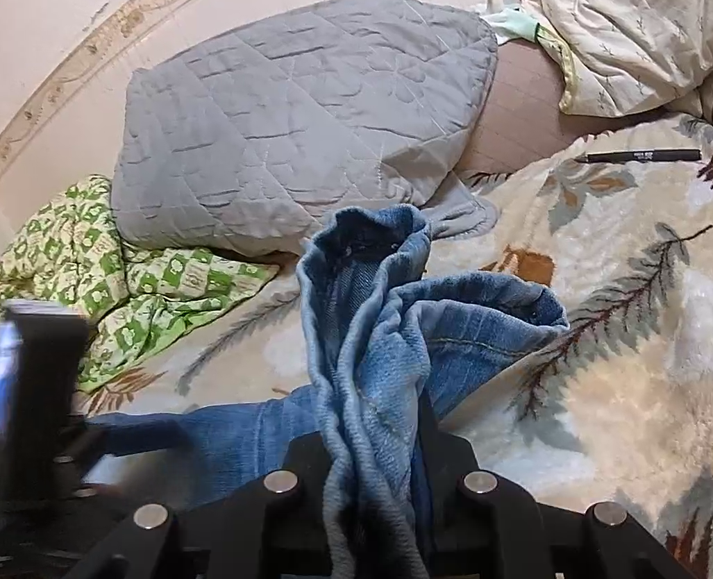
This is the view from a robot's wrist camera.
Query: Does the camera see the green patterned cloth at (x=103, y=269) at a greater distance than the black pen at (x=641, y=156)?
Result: yes
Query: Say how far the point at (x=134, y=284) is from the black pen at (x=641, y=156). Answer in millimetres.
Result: roughly 692 mm
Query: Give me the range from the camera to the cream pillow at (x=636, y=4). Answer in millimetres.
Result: roughly 368 mm
